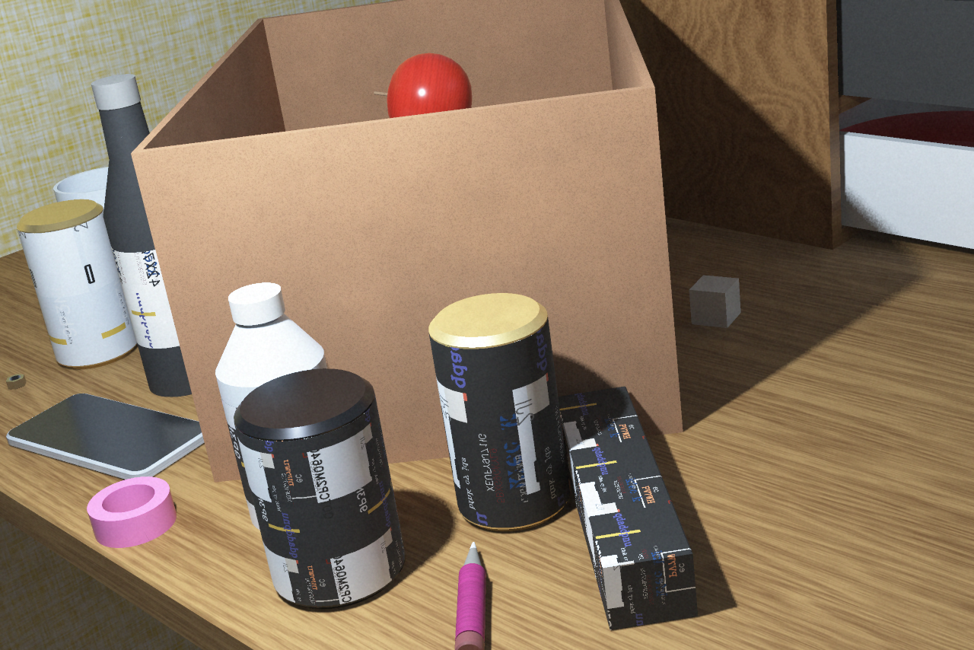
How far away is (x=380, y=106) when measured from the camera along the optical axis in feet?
3.700

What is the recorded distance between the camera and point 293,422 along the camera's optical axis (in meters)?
0.646

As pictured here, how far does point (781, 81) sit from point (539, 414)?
44.3 cm

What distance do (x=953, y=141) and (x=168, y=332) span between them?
28.54 inches

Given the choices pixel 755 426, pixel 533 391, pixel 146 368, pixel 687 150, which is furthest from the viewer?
pixel 687 150

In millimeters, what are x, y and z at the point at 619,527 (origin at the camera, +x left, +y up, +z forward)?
(-67, -102, 650)

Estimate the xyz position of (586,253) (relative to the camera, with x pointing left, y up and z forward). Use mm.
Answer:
(-58, 42, 759)

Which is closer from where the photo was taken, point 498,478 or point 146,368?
point 498,478

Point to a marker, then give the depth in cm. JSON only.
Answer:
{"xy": [471, 603], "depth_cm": 64.9}

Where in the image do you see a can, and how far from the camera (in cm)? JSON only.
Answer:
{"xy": [321, 487], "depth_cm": 65.2}

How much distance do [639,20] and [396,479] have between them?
50.0 cm

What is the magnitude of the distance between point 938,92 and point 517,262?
387mm

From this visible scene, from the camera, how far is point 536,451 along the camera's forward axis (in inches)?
27.99

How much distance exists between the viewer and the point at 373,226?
2.476 feet

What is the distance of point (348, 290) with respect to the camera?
772mm

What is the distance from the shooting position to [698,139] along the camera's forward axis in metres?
1.101

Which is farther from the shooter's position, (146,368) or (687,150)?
(687,150)

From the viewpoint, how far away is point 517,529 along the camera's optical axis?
0.728 meters

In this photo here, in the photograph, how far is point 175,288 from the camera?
0.773 meters
